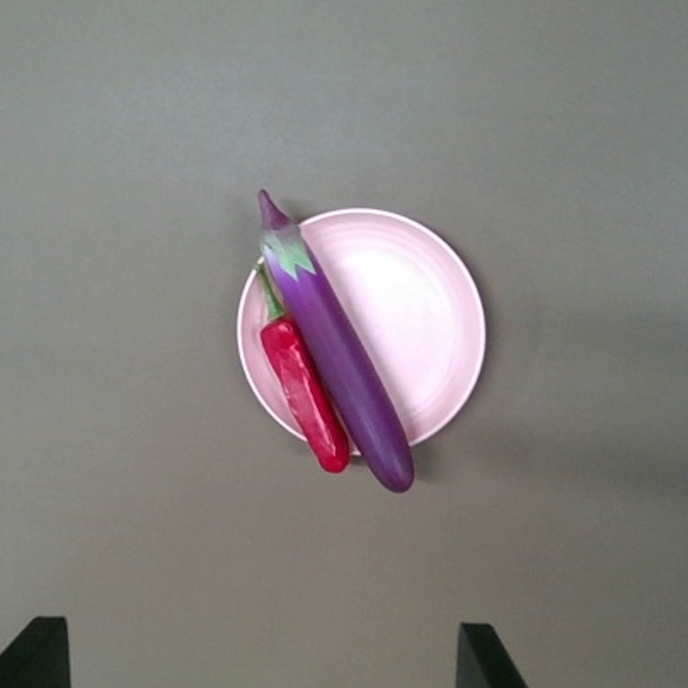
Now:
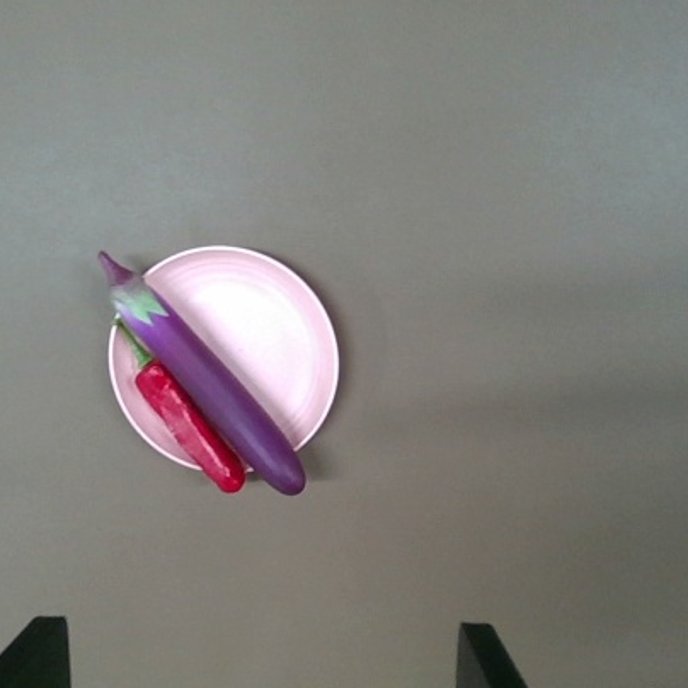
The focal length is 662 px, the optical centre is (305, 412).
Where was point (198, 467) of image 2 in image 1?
[303, 437]
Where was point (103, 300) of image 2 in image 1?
[248, 240]
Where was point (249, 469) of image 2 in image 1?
[356, 452]
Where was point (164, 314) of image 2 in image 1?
[311, 271]
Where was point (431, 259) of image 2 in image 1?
[613, 277]
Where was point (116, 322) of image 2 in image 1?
[257, 267]
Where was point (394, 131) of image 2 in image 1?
[612, 126]
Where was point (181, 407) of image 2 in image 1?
[302, 372]
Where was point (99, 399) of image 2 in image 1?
[218, 341]
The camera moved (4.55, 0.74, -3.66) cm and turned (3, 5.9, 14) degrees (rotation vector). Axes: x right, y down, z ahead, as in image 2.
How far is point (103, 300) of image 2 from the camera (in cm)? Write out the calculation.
Match in image 1: (248, 240)
Lens distortion: small
Corrected for the turn = (248, 240) rotated by (-3, -5.9, -14) degrees = (144, 301)
Shift in x = 144 - 103 = 41 px
Pixels from centre = 144 - 305 = -161 px
Depth = (focal length · move right - pixels from centre · move ahead) / shift = (662 · 4.55 - (-161) · (-3.66)) / 41 = (3012.1 - 589.26) / 41 = 2422.84 / 41 = 59.1 cm
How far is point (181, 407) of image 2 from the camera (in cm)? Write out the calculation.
Match in image 1: (302, 372)
Lens distortion: small
Corrected for the turn = (302, 372) rotated by (-3, -5.9, -14) degrees = (229, 416)
Shift in x = 229 - 181 = 48 px
Pixels from centre = 229 - 305 = -76 px
Depth = (focal length · move right - pixels from centre · move ahead) / shift = (662 · 4.55 - (-76) · (-3.66)) / 48 = (3012.1 - 278.16) / 48 = 2733.94 / 48 = 57.0 cm
